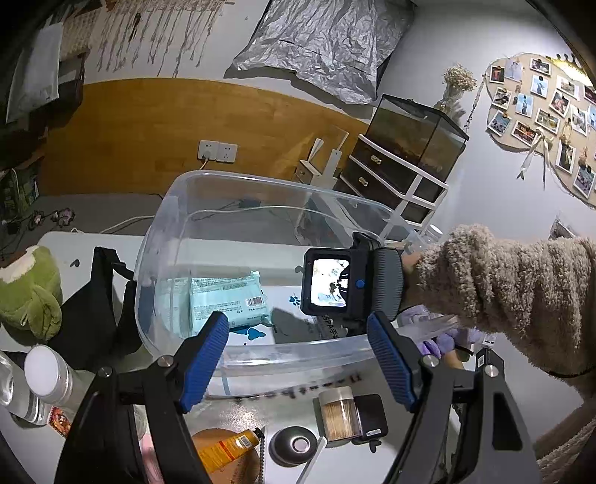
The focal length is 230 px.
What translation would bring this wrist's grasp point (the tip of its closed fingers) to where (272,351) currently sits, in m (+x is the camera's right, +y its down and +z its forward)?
(-0.015, 0.024, 0.002)

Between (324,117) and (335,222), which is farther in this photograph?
(324,117)

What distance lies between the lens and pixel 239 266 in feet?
1.502

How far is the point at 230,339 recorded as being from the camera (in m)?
0.322

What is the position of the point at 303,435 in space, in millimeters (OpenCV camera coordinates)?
(8, 217, 214)

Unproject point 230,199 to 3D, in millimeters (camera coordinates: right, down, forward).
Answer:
(-95, -81, 315)

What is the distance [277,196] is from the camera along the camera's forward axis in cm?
33.6

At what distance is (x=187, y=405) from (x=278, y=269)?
42.4 centimetres

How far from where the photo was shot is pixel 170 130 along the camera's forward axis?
2.429 ft

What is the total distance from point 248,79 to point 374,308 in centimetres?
94.7

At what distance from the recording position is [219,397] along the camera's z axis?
25.7 centimetres

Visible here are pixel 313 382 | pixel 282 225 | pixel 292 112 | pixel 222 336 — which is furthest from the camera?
pixel 292 112

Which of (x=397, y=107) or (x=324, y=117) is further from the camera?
(x=324, y=117)

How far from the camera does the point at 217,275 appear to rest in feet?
1.374

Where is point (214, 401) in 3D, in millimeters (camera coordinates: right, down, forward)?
(-110, 198, 250)

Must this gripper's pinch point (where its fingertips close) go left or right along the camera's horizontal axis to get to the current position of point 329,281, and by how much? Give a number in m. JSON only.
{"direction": "right", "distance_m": 0.041}

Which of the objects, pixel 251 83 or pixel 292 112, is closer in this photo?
pixel 251 83

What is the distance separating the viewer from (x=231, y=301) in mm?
340

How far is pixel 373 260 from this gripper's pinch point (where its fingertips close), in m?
0.149

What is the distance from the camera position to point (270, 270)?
478 mm

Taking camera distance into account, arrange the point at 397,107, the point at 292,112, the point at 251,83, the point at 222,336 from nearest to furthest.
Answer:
the point at 222,336, the point at 397,107, the point at 251,83, the point at 292,112

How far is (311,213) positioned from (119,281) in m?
0.369

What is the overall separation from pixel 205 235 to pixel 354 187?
61.4 cm

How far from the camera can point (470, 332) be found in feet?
1.261

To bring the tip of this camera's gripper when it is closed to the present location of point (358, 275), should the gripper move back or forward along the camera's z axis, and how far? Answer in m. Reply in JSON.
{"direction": "forward", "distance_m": 0.130}

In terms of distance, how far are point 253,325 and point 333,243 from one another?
21.1 centimetres

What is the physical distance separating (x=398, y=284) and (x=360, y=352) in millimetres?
123
